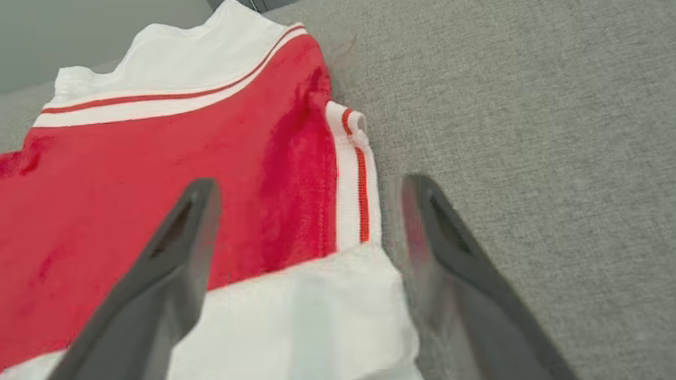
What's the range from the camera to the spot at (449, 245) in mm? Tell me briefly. Close to 91 mm.
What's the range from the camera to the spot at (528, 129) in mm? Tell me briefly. Close to 185 mm.
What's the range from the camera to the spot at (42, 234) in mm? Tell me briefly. Close to 215 mm.
